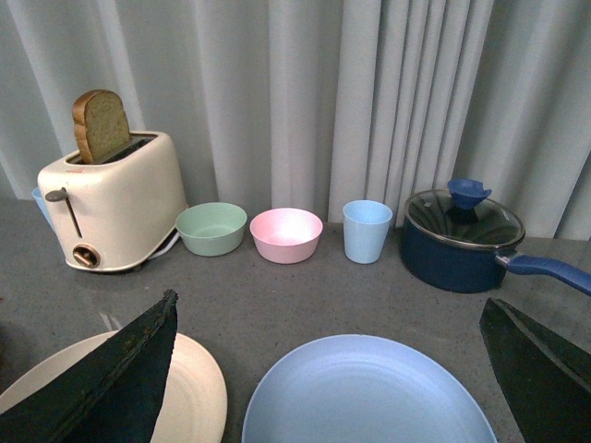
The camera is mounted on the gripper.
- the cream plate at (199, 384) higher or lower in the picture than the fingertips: lower
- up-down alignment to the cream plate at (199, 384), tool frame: down by 10.1 inches
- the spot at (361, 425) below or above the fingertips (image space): below
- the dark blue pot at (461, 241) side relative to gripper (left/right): right
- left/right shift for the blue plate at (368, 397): right by 2.6 inches
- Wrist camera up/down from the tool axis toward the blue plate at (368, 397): down
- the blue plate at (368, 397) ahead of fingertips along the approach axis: 6.4 inches
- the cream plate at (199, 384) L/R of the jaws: left
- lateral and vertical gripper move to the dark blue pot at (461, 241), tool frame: right by 8.3 inches, down by 7.6 inches
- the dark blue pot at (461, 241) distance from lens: 19.2 inches
